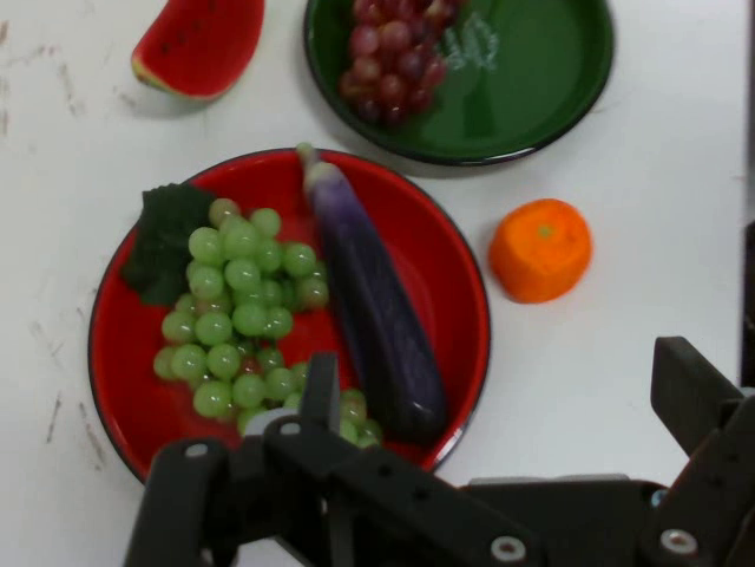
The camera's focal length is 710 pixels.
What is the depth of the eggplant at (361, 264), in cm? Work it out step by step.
Actual span ≈ 18.4 cm
Edge pixels: (328, 163), (421, 443)
Span in the image = √((421 − 328)² + (443 − 163)²) = 295 px
Distance from the camera = focal length × actual span / span in the image = 710 × 18.4 / 295 = 44.3 cm
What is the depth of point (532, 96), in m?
0.51
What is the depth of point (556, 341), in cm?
45.9
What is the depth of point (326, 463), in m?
0.12
